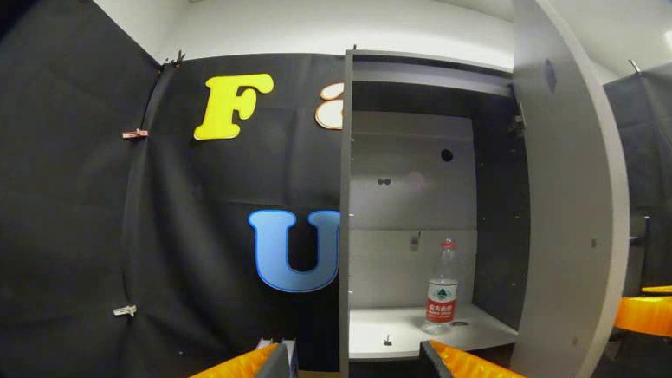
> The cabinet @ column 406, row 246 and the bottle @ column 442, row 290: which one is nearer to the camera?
The bottle.
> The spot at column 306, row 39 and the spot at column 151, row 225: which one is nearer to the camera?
The spot at column 151, row 225.
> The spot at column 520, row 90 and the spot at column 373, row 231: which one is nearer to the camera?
The spot at column 520, row 90.
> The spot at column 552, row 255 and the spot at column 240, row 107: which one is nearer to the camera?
The spot at column 552, row 255.
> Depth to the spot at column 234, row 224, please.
85.6cm.
